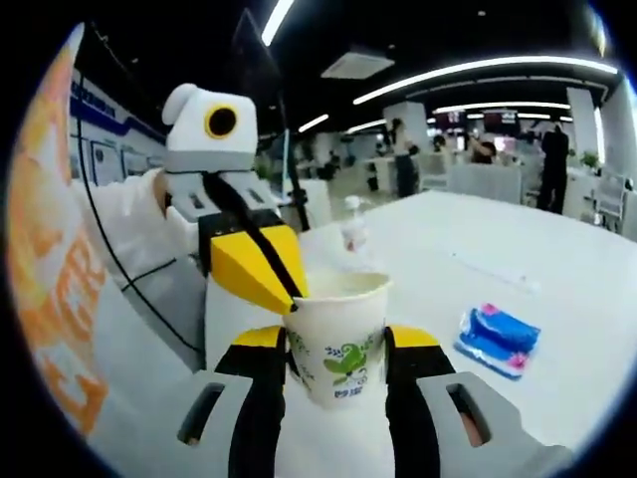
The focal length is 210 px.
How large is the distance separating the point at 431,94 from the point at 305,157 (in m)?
3.41

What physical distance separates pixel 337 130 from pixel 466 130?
2990 millimetres

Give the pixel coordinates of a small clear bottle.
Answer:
[351,227]

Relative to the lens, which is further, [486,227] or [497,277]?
[486,227]

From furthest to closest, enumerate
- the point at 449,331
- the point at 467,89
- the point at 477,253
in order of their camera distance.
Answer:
the point at 467,89 > the point at 477,253 > the point at 449,331

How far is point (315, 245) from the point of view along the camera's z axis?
0.68 meters

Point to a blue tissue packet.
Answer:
(498,339)

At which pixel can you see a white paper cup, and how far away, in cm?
(336, 334), 8.7 cm

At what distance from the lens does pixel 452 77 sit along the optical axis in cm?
308.7

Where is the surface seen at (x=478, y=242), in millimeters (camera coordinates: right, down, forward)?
(412, 28, 482)

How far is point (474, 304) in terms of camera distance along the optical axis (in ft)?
0.97

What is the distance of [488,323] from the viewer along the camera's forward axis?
225 millimetres

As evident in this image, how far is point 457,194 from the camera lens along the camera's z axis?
936mm

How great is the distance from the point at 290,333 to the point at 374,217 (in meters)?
0.76

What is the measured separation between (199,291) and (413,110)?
183.08 inches

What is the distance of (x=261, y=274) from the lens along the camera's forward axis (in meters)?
0.09

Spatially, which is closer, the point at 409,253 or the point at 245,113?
the point at 245,113

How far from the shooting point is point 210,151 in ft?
0.42

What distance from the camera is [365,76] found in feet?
9.09

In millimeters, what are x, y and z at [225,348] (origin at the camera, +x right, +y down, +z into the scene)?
(-191, 211, 307)
